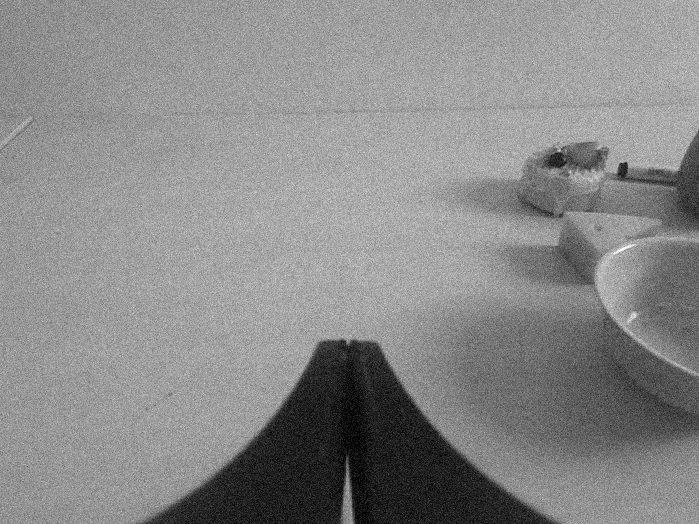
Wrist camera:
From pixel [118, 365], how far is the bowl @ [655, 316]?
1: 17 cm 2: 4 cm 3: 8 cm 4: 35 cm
4
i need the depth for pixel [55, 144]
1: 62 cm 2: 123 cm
1
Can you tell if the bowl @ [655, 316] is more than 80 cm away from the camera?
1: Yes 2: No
2
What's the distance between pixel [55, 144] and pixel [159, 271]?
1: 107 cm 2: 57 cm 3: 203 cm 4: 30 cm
4
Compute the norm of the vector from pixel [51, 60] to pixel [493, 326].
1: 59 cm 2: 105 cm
1
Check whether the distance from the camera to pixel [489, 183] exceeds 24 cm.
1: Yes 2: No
1
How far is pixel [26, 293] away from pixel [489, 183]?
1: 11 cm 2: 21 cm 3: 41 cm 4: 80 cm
3
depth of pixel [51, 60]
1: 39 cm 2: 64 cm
2
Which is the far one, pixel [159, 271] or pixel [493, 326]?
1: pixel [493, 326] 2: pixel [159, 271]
2
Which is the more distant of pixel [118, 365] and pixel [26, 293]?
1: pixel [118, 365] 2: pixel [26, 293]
2
